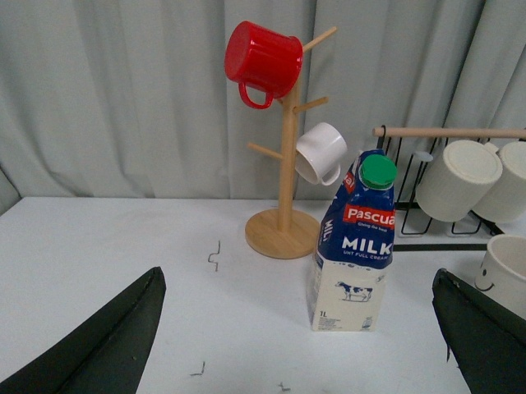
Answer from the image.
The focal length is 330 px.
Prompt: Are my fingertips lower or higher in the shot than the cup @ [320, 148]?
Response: lower

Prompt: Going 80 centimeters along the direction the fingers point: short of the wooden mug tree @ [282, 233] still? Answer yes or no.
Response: no

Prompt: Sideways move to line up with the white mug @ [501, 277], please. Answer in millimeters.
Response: 255 millimeters right

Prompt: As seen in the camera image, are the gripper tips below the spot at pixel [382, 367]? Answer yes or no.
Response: no

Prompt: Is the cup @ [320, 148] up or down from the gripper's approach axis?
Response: down

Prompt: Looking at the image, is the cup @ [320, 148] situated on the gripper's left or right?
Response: right

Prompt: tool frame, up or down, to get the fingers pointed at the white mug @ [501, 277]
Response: down

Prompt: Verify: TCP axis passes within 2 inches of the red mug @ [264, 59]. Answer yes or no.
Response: yes

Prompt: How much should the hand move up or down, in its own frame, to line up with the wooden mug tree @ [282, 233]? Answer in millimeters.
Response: 238 millimeters down

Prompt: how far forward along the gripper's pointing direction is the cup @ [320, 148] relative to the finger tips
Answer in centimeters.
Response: 36.6 centimeters

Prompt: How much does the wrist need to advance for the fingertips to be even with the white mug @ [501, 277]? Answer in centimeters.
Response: 19.2 centimeters

